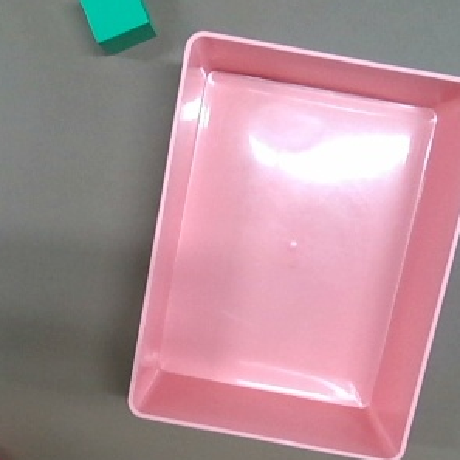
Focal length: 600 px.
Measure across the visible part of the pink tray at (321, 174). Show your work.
Actual span ≈ 32.6 cm
Edge pixels: (272, 440), (341, 57)
Span in the image = √((341 − 272)² + (440 − 57)²) = 389 px
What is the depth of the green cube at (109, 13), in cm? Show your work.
Actual span ≈ 5.0 cm
Edge pixels: (88, 22), (143, 0)
Span in the image = √((143 − 88)² + (22 − 0)²) = 59 px
Depth = focal length × actual span / span in the image = 600 × 5.0 / 59 = 50.8 cm
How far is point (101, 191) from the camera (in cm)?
58.5
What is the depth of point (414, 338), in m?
0.525
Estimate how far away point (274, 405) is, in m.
0.581
